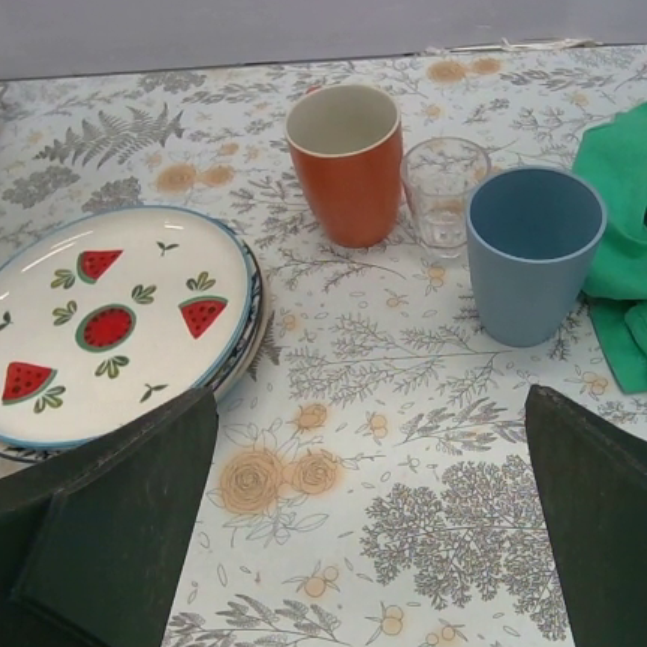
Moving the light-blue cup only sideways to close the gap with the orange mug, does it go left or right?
Left.
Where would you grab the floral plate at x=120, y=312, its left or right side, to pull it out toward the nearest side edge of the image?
Left.
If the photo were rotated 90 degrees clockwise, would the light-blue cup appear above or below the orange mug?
Below.
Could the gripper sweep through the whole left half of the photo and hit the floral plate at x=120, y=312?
Yes.
